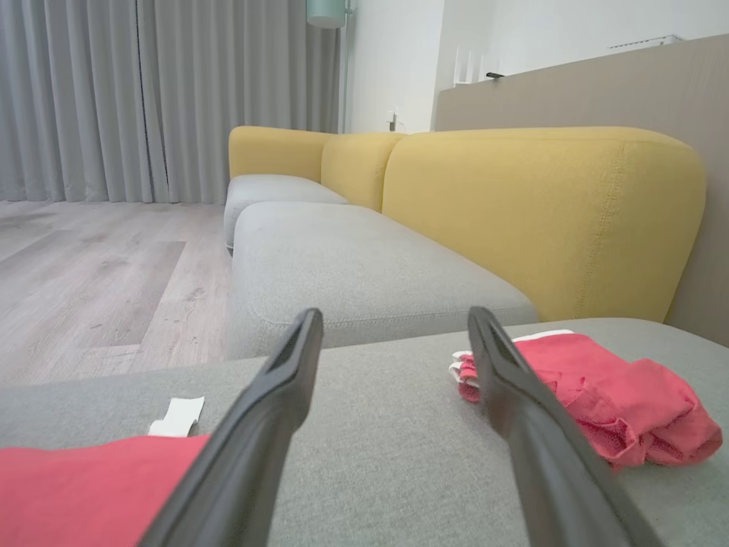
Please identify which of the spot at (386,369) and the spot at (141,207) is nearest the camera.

spot at (386,369)

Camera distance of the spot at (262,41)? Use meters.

3.17

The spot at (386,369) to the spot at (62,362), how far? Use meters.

1.03

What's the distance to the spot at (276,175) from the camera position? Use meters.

2.43

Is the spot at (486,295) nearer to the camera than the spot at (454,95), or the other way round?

spot at (486,295)

